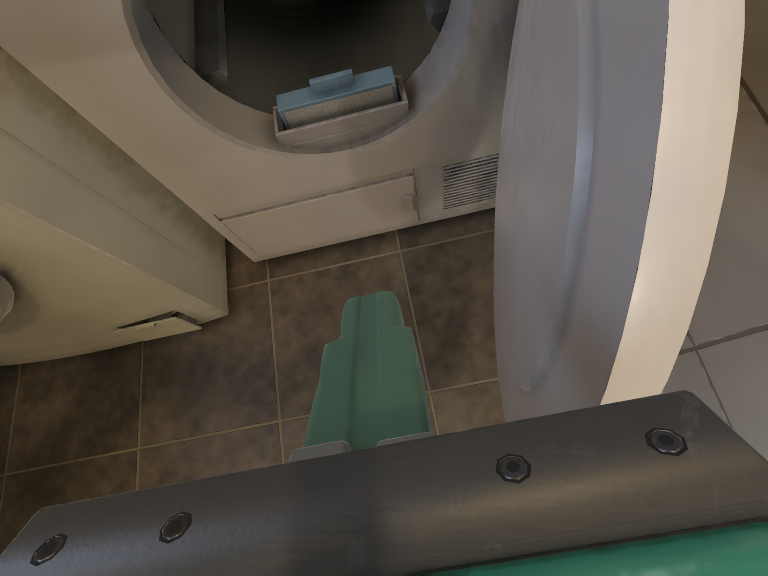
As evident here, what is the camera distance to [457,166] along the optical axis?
71.1cm

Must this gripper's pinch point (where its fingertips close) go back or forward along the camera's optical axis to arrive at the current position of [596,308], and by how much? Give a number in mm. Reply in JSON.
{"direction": "forward", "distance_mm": 21}

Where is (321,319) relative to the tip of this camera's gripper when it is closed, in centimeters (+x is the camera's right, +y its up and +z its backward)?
(-13.3, -5.8, -70.7)

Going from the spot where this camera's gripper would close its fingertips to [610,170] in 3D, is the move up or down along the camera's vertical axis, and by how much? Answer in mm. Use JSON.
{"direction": "up", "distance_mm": 60}

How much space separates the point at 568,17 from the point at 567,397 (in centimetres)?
20.3

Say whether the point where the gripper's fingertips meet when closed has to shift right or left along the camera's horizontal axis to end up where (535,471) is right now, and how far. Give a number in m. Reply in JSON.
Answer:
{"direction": "right", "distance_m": 0.024}

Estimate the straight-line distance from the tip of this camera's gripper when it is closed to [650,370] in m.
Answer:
0.110

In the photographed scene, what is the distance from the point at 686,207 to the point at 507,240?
0.924 ft

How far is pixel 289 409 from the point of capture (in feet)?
2.646

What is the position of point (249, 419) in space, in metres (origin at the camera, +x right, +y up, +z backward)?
(-0.277, -0.271, -0.812)

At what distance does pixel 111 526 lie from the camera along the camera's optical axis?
0.062 meters

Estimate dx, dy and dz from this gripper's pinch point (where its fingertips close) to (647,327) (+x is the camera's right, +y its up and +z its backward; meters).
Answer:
(0.100, -0.004, 0.008)

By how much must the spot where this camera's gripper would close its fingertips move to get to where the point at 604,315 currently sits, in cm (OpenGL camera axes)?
(9.5, -0.1, -1.2)

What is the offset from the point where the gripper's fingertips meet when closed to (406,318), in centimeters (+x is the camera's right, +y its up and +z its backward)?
(5.1, -5.4, -68.1)

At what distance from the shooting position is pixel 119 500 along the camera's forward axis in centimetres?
6.6

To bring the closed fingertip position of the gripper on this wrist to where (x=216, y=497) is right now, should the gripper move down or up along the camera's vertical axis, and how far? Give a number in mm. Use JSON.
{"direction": "down", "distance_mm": 22}

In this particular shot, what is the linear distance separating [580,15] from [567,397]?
193 millimetres

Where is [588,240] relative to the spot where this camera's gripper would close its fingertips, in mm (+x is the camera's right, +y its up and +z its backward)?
(100, 33, -34)

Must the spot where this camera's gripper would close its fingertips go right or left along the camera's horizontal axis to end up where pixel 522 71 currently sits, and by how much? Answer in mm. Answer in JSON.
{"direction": "right", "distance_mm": 127}

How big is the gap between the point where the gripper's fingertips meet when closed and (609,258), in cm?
9.9
